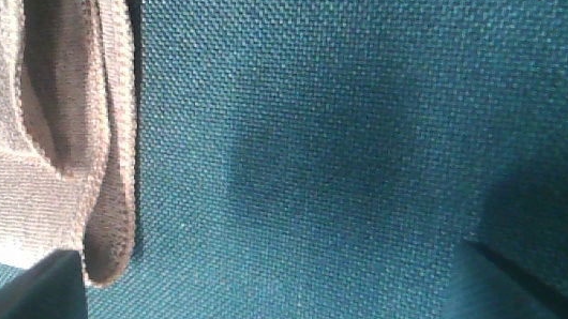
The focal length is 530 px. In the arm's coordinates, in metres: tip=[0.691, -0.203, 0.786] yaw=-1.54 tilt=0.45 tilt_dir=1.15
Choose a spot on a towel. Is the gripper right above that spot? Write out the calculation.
Towel: pixel (28, 110)
Spot straight below the gripper: (301, 245)
Error right in the image ≈ -0.075 m
Error up in the image ≈ 0.034 m
Image right, in the arm's axes = (cos(yaw), sin(yaw)) = (cos(-1.54), sin(-1.54)) = (0.031, -1.000)
Image up, in the arm's axes = (-sin(yaw), cos(yaw)) = (1.000, 0.031)
Move = error right * image right + error up * image up = -0.075 * (0.031, -1.000) + 0.034 * (1.000, 0.031) = (0.032, 0.076) m
Target = tip + move = (0.691, -0.203) + (0.032, 0.076) = (0.723, -0.127) m
Distance to move = sqrt(0.032^2 + 0.076^2) = 0.082 m
Lined up (within 0.02 m)? 0.082 >= 0.02, so no
